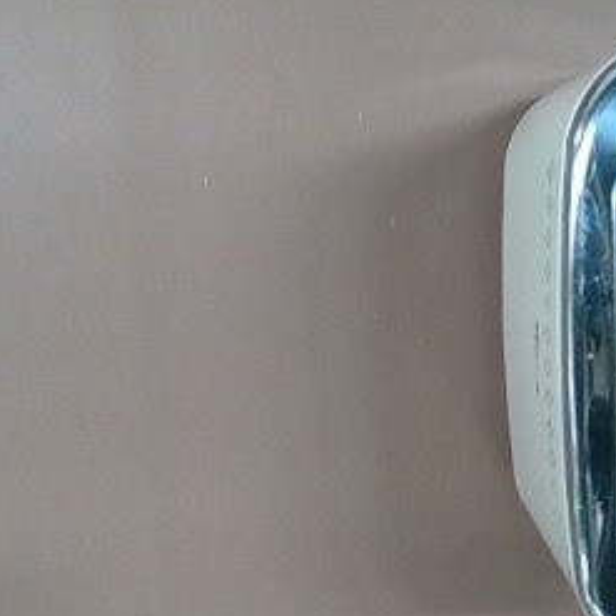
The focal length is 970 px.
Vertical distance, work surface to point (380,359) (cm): 0.0
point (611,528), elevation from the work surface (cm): 17.8
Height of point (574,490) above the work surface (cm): 17.5
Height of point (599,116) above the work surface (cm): 18.2
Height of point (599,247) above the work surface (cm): 18.2
